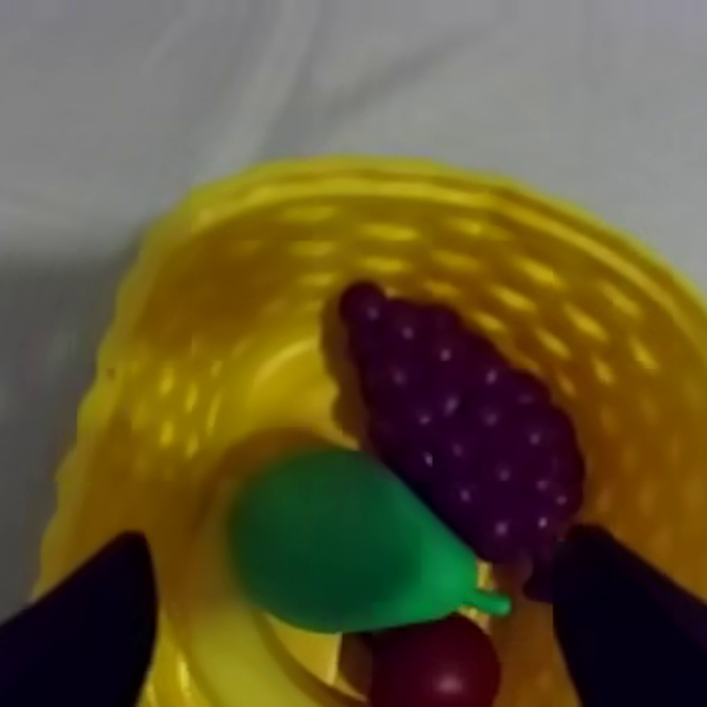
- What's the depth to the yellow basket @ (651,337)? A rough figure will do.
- 23 cm
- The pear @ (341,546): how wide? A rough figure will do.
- 8 cm
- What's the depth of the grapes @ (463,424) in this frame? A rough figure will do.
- 25 cm
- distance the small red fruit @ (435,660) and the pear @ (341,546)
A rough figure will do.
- 6 cm
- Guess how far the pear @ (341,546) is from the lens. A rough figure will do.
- 23 cm
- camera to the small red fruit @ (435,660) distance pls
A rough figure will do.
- 24 cm
